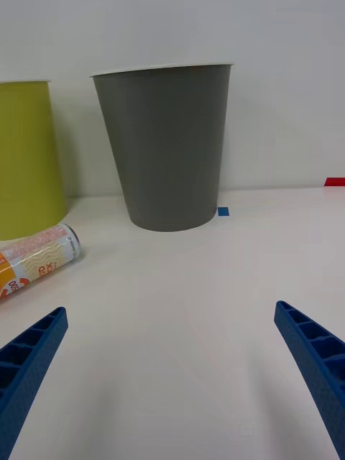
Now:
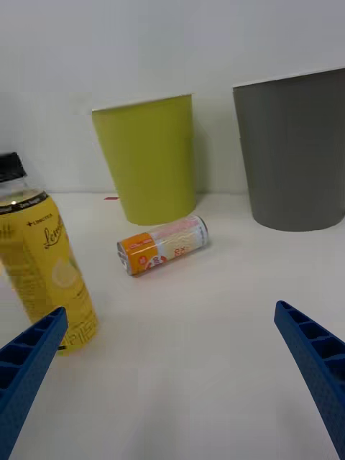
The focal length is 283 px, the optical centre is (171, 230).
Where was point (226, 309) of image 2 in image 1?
[106, 332]
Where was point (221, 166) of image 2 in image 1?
[92, 166]
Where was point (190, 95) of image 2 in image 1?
[45, 83]
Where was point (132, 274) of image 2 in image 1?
out of view
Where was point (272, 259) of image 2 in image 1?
[153, 263]
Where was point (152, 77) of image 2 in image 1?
out of view
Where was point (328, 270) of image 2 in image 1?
[206, 268]
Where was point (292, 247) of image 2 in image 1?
[171, 248]
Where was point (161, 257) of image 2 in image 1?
[20, 280]
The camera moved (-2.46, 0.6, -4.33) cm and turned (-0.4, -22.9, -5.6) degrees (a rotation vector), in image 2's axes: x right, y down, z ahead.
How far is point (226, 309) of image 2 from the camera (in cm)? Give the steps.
In image 1: (106, 332)
Lens distortion: small
Corrected for the turn = (106, 332) rotated by (0.4, 22.9, 5.6) degrees = (211, 327)
Shift in y = 327 - 309 = 18 px
Pixels from centre = 327 - 230 = 97 px
Depth = (focal length × move down - pixels from centre × move ahead) / shift = (283 × 0.6 - 97 × (-4.33)) / 18 = (169.8 - (-420.01)) / 18 = 589.81 / 18 = 32.8 cm
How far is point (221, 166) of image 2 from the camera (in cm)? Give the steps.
In image 1: (92, 166)
Lens distortion: small
Corrected for the turn = (92, 166) rotated by (0.4, 22.9, 5.6) degrees = (214, 164)
Shift in x = 214 - 221 = -7 px, too small to triangulate
Estimated depth ≈ 64.7 cm
